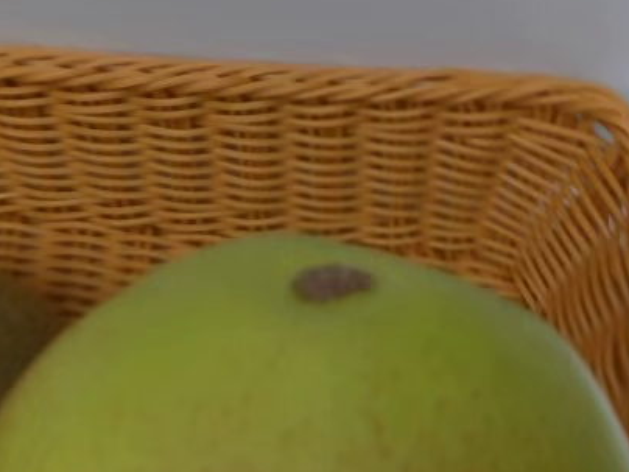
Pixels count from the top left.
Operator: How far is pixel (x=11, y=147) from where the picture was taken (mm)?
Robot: 320
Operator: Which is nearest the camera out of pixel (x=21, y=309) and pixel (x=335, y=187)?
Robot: pixel (x=21, y=309)
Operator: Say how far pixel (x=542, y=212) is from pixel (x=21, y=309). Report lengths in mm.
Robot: 170
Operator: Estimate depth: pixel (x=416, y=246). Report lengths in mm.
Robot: 338
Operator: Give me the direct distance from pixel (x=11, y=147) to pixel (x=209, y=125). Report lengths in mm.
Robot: 71
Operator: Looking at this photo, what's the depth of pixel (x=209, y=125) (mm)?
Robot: 308
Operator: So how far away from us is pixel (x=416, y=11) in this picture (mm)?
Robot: 295
